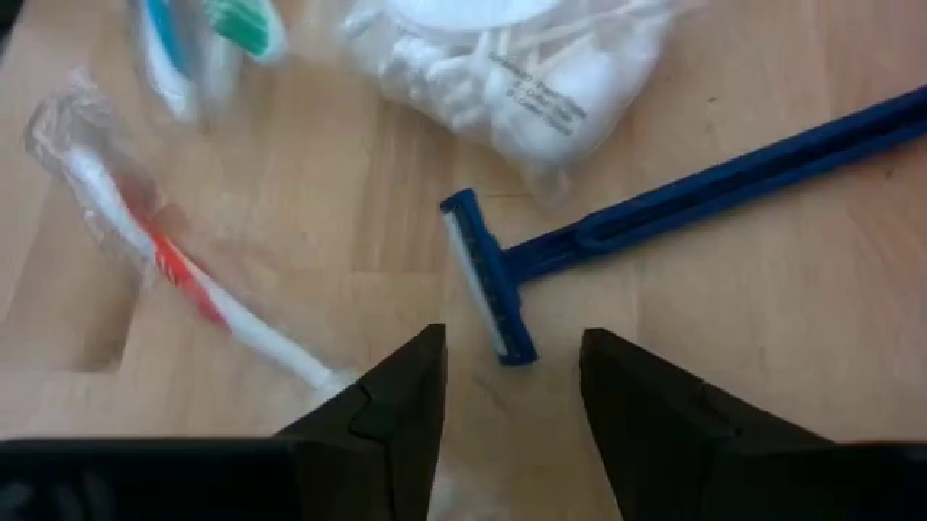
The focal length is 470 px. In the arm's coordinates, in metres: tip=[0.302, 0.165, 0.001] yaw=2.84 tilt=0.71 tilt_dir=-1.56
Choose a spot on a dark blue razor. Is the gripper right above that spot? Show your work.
Dark blue razor: at (498, 295)
Going straight down, the gripper lands at: (511, 343)
Gap right in the picture ≈ -0.002 m
Gap up in the picture ≈ 0.010 m
Picture right, in the arm's axes = (cos(yaw), sin(yaw)) = (cos(2.84), sin(2.84)) = (-0.955, 0.297)
Picture up, in the arm's axes = (-sin(yaw), cos(yaw)) = (-0.297, -0.955)
Move = gap right × picture right + gap up × picture up = -0.002 × (-0.955, 0.297) + 0.010 × (-0.297, -0.955) = (-0.001, -0.010) m
New position = tip + move = (0.302, 0.165) + (-0.001, -0.010) = (0.301, 0.155) m
Distance to move = √((-0.001)² + (-0.010)²) = 0.010 m
Lined up (within 0.02 m)? 0.010 < 0.02, so yes
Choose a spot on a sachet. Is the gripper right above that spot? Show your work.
Sachet: at (506, 65)
Going straight down, the gripper lands at: (511, 343)
Gap right in the picture ≈ 0.003 m
Gap up in the picture ≈ 0.061 m
Picture right, in the arm's axes = (cos(yaw), sin(yaw)) = (cos(2.84), sin(2.84)) = (-0.955, 0.297)
Picture up, in the arm's axes = (-sin(yaw), cos(yaw)) = (-0.297, -0.955)
Move = gap right × picture right + gap up × picture up = 0.003 × (-0.955, 0.297) + 0.061 × (-0.297, -0.955) = (-0.021, -0.057) m
New position = tip + move = (0.302, 0.165) + (-0.021, -0.057) = (0.281, 0.108) m
Distance to move = √((-0.021)² + (-0.057)²) = 0.061 m
Lined up (within 0.02 m)? 0.061 ≥ 0.02, so no
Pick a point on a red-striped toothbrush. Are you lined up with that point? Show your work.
Red-striped toothbrush: at (175, 268)
Going straight down, the gripper lands at: (511, 343)
Gap right in the picture ≈ -0.095 m
Gap up in the picture ≈ 0.023 m
Picture right, in the arm's axes = (cos(yaw), sin(yaw)) = (cos(2.84), sin(2.84)) = (-0.955, 0.297)
Picture up, in the arm's axes = (-sin(yaw), cos(yaw)) = (-0.297, -0.955)
Move = gap right × picture right + gap up × picture up = -0.095 × (-0.955, 0.297) + 0.023 × (-0.297, -0.955) = (0.084, -0.050) m
New position = tip + move = (0.302, 0.165) + (0.084, -0.050) = (0.386, 0.115) m
Distance to move = √(0.084² + (-0.050)²) = 0.098 m
Lined up (within 0.02 m)? 0.098 ≥ 0.02, so no
